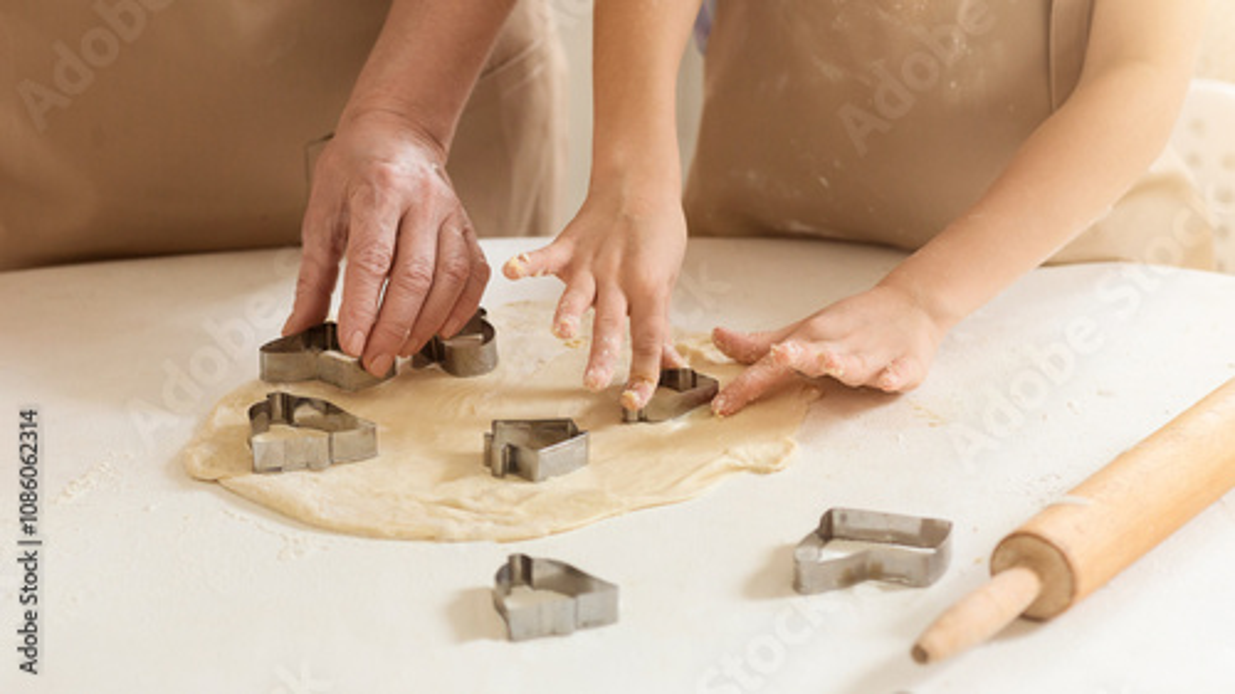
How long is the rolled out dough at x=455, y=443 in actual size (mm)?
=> 342
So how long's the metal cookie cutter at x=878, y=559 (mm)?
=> 78
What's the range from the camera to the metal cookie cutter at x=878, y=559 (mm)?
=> 1061
